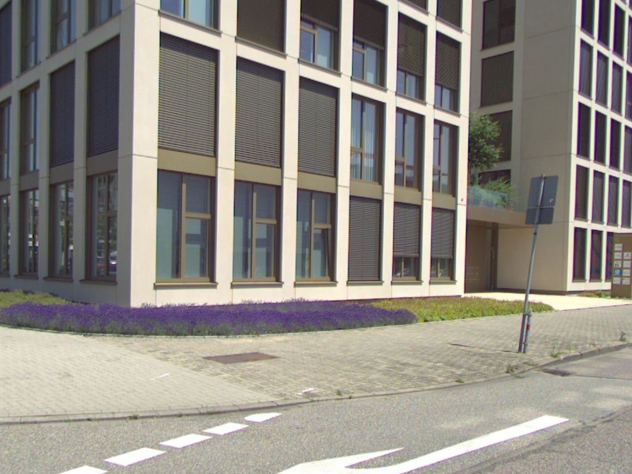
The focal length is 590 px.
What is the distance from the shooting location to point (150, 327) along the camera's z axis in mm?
11499

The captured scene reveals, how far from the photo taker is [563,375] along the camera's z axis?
412 inches

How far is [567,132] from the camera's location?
36.9 m

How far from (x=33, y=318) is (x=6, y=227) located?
1171cm

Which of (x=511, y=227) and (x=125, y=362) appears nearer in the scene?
(x=125, y=362)

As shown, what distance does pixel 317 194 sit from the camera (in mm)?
21100

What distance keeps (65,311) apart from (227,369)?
4.99 m

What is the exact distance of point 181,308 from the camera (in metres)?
14.8

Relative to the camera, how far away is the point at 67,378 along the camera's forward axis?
25.2 feet

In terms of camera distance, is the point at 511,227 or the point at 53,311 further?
the point at 511,227

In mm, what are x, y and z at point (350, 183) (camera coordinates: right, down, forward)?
(1147, -1799, 21514)

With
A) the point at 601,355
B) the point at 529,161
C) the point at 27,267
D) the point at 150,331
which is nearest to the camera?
the point at 150,331

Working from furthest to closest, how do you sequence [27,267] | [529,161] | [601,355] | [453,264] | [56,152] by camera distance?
1. [529,161]
2. [453,264]
3. [27,267]
4. [56,152]
5. [601,355]

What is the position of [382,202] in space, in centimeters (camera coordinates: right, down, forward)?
(241, -124, 2313)

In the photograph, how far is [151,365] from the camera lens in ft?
28.8

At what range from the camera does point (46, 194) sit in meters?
18.6

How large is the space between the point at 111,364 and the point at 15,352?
190 cm

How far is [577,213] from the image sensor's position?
36929 mm

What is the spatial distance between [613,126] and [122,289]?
35956 mm

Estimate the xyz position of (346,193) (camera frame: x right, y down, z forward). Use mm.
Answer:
(995, -1473, 21330)

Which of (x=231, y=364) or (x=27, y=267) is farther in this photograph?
(x=27, y=267)

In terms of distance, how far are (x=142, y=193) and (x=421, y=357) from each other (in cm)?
816

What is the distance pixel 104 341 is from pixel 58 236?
31.6 feet
